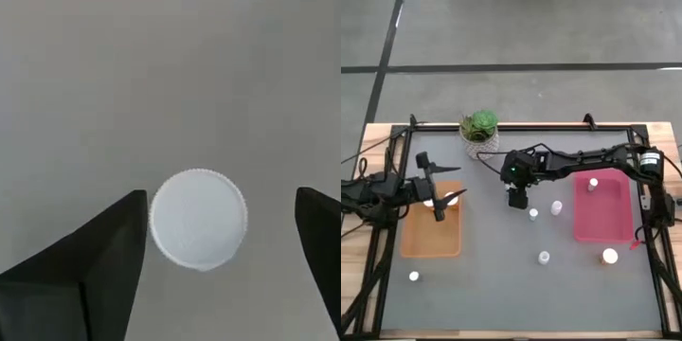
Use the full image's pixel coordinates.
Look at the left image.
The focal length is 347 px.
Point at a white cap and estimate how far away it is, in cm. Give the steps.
Pixel: (198, 219)
Edge pixels: (175, 263), (220, 174)
Apparent span = sqrt((220 - 175)**2 + (263 - 174)**2) = 100 px
Actual span ~ 2.3 cm
Distance from the camera = focal length * actual span / apparent span = 347 * 2.3 / 100 = 8.0 cm
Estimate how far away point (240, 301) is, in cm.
13.9
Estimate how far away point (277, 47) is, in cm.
16.4
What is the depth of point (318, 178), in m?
0.15
